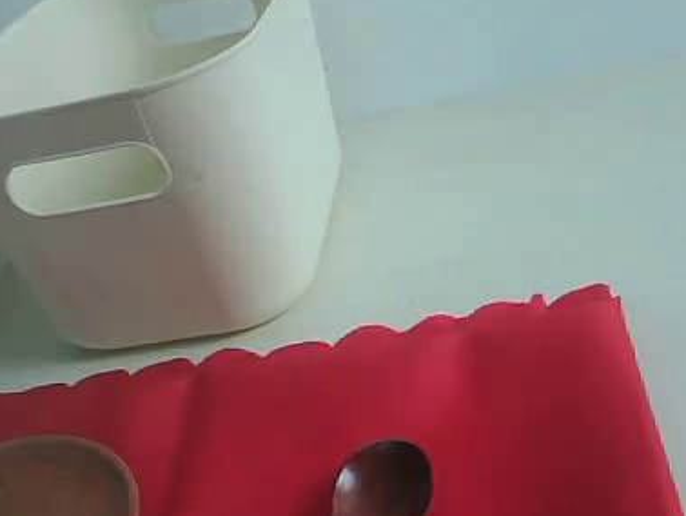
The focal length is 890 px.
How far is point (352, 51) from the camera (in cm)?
65.6
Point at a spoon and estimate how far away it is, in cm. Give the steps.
Location: (383, 491)
Edges: (331, 499), (432, 499)
Apparent size = 432 - 331 = 101 px
True size ~ 4.0 cm
Distance = focal length * true size / apparent size = 890 * 4.0 / 101 = 35.2 cm
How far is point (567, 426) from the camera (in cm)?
36.2
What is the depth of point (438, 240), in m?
0.515
